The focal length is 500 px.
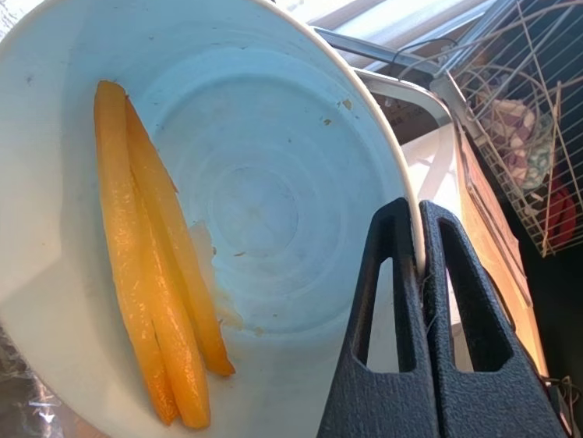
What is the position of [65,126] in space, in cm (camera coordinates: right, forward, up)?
(-6.4, 16.0, 2.7)

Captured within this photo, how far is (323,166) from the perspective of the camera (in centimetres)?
15.7

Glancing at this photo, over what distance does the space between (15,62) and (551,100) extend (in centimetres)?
88.8

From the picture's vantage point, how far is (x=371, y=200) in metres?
0.15

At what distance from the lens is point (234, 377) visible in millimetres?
168

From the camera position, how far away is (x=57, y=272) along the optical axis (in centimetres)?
16.6

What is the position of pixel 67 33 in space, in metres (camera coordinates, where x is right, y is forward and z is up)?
(-0.053, 0.133, 0.045)

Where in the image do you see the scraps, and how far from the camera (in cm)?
(155,263), 15.7 cm

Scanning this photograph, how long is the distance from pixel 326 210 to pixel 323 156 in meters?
0.02

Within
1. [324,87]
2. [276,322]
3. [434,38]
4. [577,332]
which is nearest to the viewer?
[324,87]

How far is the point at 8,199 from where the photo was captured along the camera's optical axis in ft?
0.51

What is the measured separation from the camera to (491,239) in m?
0.73

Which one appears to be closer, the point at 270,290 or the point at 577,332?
the point at 270,290

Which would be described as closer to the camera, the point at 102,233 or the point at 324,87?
the point at 324,87

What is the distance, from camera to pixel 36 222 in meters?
0.16

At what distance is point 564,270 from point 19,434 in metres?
1.03

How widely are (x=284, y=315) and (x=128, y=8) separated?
0.334 ft

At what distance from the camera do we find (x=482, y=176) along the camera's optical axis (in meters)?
0.88
